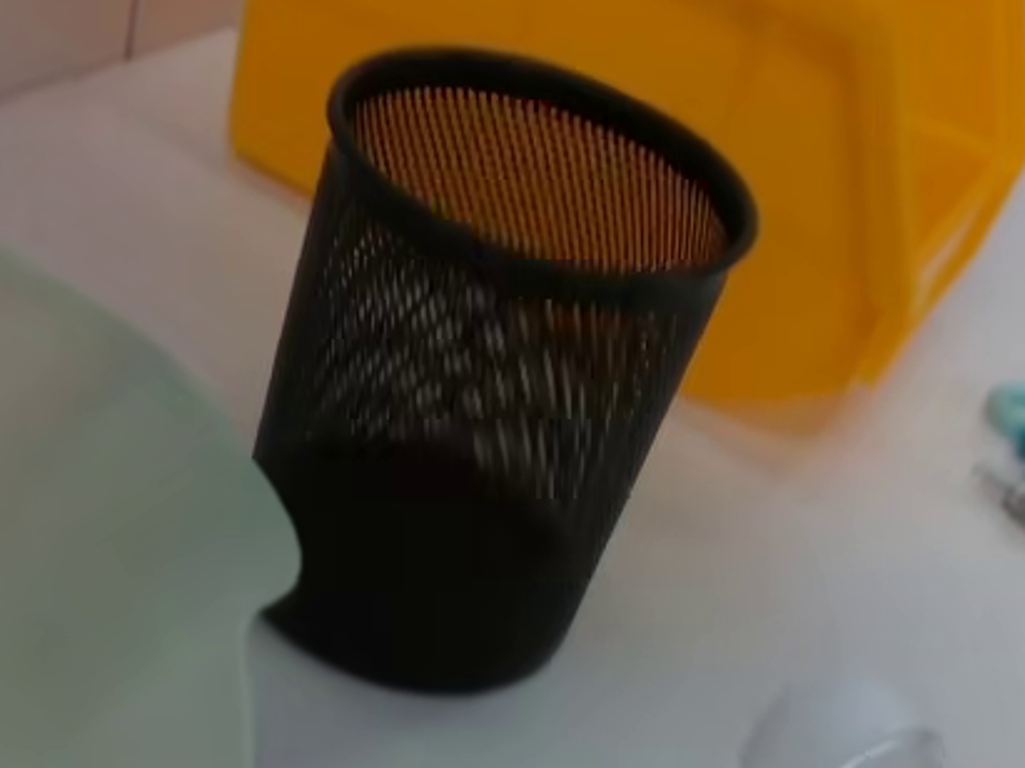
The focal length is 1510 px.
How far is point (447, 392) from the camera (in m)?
0.27
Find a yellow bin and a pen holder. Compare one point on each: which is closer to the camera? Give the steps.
Yellow bin: pixel (854, 71), depth: about 35.5 cm
Pen holder: pixel (517, 300), depth: about 25.4 cm
Depths: 25.4 < 35.5
Closer to the camera: pen holder
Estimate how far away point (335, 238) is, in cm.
27.0
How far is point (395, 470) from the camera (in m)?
0.29
